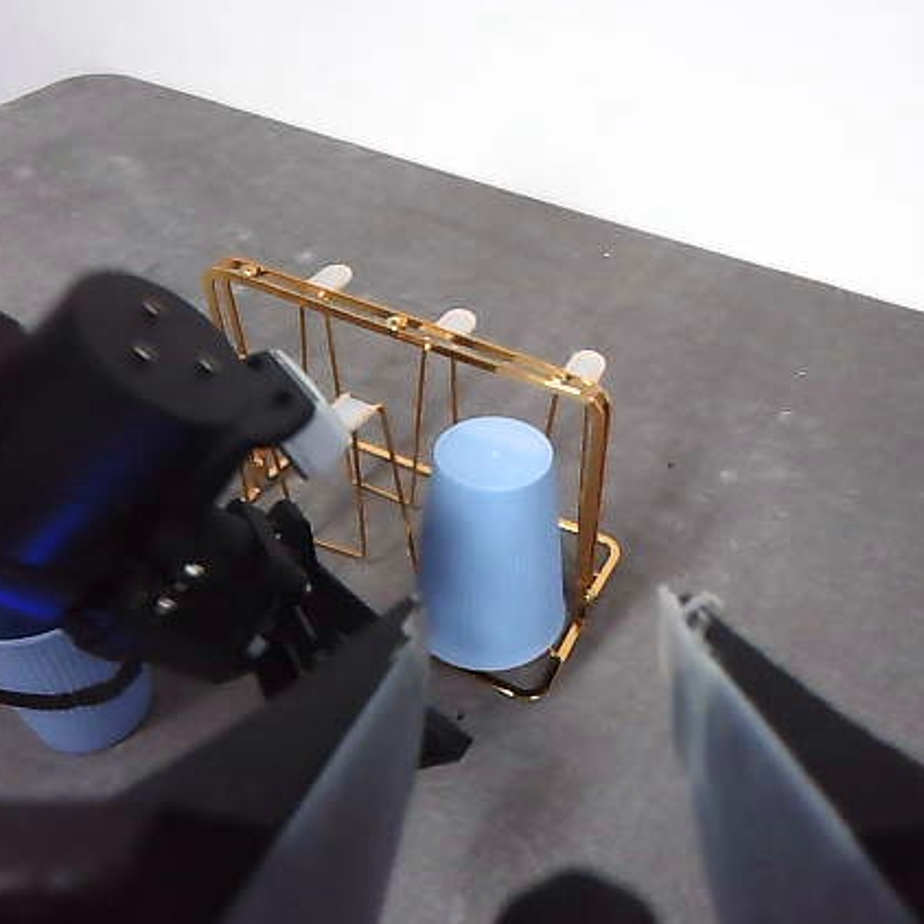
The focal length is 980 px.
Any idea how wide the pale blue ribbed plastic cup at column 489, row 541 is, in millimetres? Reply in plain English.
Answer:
The physical width of the pale blue ribbed plastic cup at column 489, row 541 comes out to 66 mm.
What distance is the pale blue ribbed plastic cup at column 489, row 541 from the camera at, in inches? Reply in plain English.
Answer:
The camera is separated from the pale blue ribbed plastic cup at column 489, row 541 by 17.6 in.
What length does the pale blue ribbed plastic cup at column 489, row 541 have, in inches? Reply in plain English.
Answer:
At full length, the pale blue ribbed plastic cup at column 489, row 541 measures close to 5.0 in.
